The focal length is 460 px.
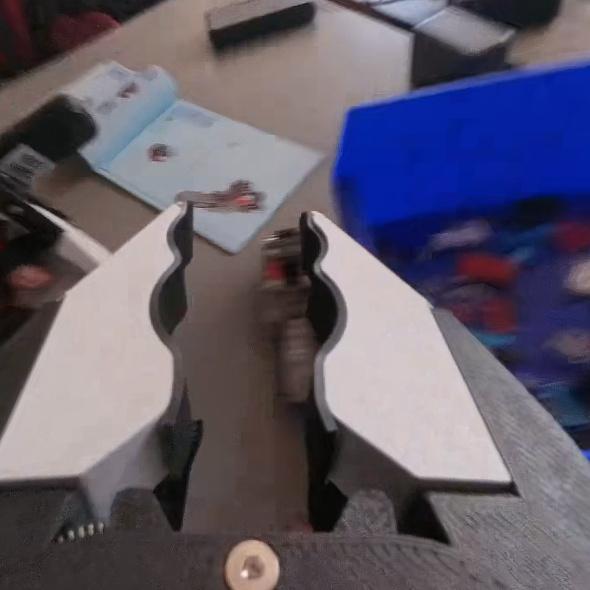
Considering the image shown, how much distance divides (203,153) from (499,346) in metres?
0.305

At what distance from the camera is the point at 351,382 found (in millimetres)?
81

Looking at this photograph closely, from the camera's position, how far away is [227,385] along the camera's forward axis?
310 mm

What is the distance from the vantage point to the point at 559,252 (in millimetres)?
323

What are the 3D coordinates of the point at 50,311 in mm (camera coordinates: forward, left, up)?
(88, 50, -3)

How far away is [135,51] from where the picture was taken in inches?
21.96

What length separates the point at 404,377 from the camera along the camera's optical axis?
83 mm

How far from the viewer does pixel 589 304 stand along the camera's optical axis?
30.4 centimetres

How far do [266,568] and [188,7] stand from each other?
2.333 ft

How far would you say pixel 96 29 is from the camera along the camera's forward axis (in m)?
1.108

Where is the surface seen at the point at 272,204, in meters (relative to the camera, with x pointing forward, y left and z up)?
(0.384, 0.022, 0.079)

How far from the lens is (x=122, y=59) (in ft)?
1.807

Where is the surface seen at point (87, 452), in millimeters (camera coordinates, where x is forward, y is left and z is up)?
(66, 30, -22)

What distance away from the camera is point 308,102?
44.9 cm
